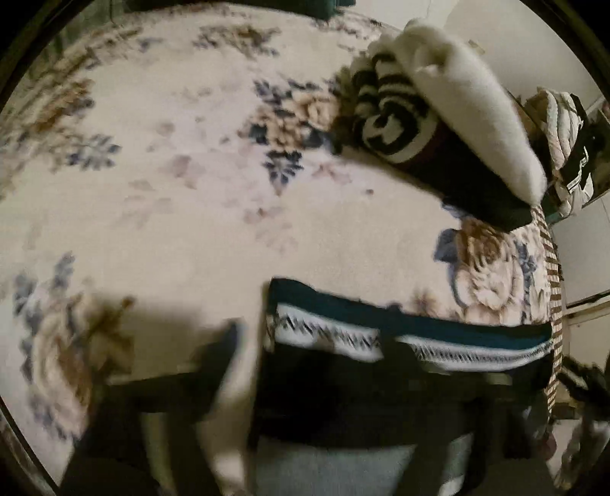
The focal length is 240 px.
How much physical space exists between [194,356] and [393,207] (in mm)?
228

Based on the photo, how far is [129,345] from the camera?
0.429 ft

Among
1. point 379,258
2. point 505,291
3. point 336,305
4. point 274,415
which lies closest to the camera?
point 274,415

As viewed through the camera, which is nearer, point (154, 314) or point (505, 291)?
point (154, 314)

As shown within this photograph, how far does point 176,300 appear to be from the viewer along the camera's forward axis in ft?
0.501

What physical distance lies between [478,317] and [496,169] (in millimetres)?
173

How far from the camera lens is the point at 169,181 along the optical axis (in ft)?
0.586

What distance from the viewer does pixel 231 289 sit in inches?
6.56

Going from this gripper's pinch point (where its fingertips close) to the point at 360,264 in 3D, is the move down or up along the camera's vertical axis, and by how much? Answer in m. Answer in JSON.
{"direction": "up", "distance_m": 0.029}

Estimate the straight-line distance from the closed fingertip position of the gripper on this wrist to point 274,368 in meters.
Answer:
0.047

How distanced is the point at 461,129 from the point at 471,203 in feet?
0.394

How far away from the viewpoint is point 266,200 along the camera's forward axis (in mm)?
196

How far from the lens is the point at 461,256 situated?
9.28 inches

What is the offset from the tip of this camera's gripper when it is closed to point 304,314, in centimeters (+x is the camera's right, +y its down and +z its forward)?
(-0.2, 0.4, 3.0)

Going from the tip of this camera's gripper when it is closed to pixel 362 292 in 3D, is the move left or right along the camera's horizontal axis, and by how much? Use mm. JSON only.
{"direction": "right", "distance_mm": 46}

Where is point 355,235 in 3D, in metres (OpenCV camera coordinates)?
(0.043, -0.020, 0.207)

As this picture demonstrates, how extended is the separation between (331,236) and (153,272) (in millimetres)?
151

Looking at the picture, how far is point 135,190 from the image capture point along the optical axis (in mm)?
167

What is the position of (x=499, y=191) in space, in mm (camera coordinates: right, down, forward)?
(249, -87, 219)

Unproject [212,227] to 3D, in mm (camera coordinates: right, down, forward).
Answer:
(-77, -25, 177)

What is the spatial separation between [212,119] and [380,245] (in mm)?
224

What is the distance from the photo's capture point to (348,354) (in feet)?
0.498

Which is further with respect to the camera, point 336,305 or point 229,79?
point 229,79

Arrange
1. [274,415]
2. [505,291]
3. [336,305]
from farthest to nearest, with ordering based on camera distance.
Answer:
[505,291] > [336,305] > [274,415]

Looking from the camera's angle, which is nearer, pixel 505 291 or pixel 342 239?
pixel 342 239

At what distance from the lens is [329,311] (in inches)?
6.56

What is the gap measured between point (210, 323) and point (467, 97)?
0.286 meters
